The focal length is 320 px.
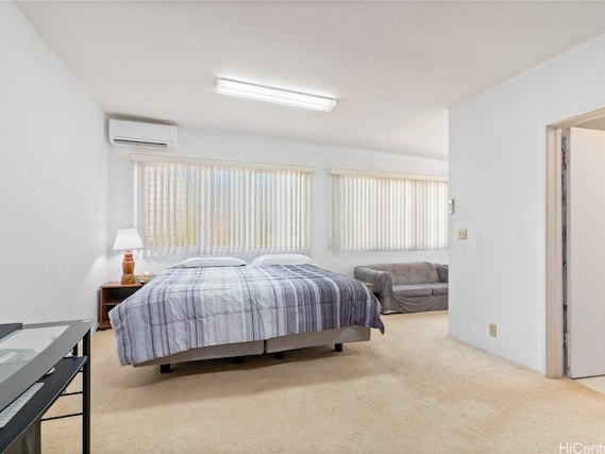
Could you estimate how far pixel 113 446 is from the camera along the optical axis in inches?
67.3

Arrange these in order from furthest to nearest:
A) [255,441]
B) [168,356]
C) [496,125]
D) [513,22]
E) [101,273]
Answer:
[101,273] → [496,125] → [168,356] → [513,22] → [255,441]

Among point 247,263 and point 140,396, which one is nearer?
point 140,396

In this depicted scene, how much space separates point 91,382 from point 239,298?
1257mm

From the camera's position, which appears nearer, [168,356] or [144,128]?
[168,356]

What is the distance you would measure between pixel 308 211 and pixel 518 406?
3.44 meters

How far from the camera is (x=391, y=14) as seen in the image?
78.8 inches

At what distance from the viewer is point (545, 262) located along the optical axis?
2.55m

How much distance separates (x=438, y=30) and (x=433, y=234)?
410 cm

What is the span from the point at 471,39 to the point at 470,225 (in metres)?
1.74

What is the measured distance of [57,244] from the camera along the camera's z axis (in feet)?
8.74

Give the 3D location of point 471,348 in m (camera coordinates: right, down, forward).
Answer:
(1.67, 1.20, 3.16)

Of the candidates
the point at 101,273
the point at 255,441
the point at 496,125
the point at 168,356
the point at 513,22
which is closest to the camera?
the point at 255,441

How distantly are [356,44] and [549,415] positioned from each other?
2.78 meters

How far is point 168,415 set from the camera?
2008mm

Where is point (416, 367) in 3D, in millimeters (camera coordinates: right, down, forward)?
(964, 1189, 2709)

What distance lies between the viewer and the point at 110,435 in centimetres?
180

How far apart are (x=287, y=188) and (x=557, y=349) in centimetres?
359

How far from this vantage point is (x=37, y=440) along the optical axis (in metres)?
1.35

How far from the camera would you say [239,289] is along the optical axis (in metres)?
2.65

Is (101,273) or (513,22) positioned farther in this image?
(101,273)

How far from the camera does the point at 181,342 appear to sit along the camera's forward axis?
2.40 meters

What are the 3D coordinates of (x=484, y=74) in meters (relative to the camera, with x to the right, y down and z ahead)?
(1.59, -1.33, 2.80)
